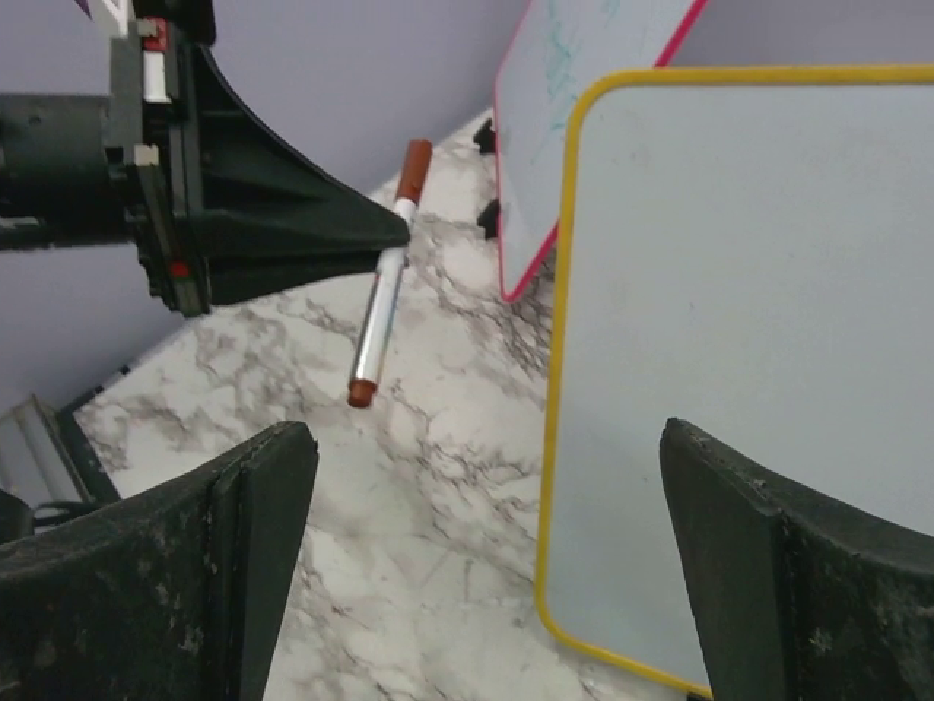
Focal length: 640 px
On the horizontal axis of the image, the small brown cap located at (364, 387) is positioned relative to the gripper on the left.
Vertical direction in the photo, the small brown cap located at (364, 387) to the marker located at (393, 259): up.
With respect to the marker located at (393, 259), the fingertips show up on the right side of the frame.
